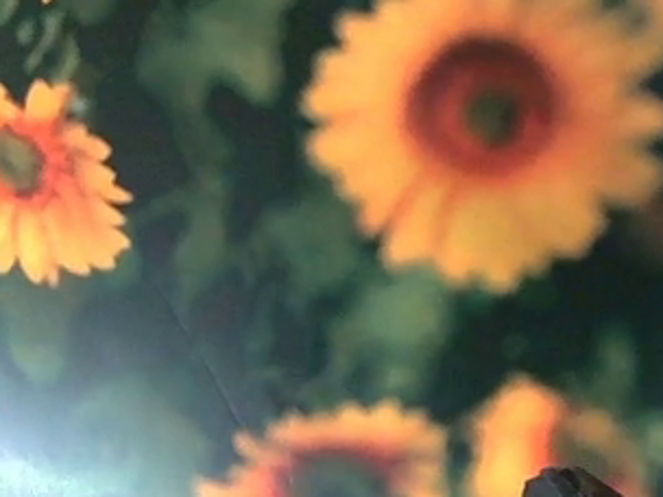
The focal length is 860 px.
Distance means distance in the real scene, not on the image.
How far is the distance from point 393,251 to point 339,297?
13 millimetres

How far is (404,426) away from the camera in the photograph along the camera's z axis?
15.7 cm

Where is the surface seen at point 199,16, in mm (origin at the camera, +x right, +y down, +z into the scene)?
(-25, -43, 157)

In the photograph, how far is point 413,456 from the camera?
15.8 cm

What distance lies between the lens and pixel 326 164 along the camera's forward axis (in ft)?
0.510

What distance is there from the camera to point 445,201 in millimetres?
152

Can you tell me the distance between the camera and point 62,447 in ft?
0.556

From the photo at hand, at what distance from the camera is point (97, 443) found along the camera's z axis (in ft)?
0.552

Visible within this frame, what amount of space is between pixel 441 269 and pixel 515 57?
0.038 m

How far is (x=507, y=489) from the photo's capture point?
0.509 ft

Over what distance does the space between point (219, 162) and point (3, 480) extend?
0.266 feet

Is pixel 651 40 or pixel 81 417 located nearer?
pixel 651 40

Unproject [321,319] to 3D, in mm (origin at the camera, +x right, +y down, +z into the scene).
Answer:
(-2, 13, 158)

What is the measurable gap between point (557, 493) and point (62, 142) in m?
0.116

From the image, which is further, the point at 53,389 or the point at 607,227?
the point at 53,389

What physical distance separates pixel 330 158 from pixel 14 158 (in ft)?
0.210

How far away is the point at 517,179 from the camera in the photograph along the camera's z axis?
0.492 ft

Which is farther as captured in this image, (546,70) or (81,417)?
(81,417)

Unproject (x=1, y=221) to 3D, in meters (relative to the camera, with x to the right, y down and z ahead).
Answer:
(-0.067, -0.005, 0.167)

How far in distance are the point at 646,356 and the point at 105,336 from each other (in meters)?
0.098

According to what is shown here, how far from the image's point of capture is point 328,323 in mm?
158
